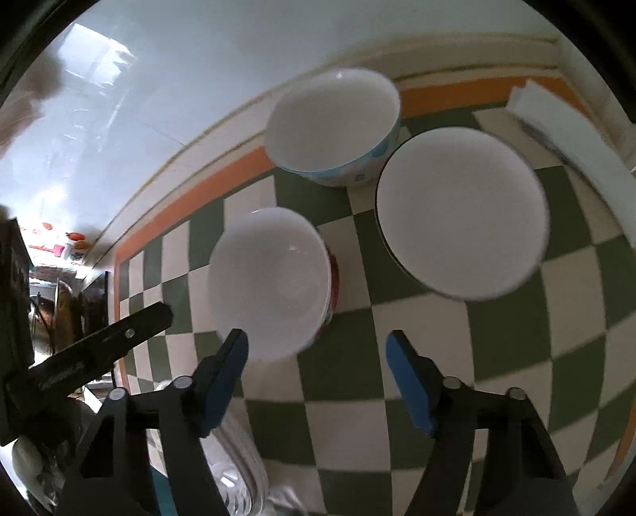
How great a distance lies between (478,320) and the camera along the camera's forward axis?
0.154 metres

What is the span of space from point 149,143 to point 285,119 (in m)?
0.202

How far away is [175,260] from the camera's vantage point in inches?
11.97

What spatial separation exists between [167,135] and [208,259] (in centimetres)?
17.5

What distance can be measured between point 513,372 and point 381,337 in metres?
0.119

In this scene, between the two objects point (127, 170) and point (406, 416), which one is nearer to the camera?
point (406, 416)

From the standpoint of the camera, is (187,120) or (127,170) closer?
(187,120)

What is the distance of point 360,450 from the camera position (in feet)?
0.570

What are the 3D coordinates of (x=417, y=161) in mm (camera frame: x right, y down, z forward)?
(65, -69, 137)

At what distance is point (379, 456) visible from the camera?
0.166m

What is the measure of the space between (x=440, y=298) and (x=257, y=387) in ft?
0.628

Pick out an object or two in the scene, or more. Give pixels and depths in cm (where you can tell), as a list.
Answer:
- plain white bowl (271, 278): 23.0 cm
- patterned plate (239, 476)
- folded white cloth (572, 131)
- dark-rimmed bowl (461, 214)

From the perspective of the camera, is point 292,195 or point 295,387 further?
point 292,195

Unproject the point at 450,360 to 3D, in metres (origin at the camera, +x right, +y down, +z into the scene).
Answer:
(0.103, 0.070, 0.159)

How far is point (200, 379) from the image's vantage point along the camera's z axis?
74 mm

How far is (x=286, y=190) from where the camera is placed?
0.240 metres

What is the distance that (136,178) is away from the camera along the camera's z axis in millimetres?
290

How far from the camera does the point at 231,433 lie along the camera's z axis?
0.197m
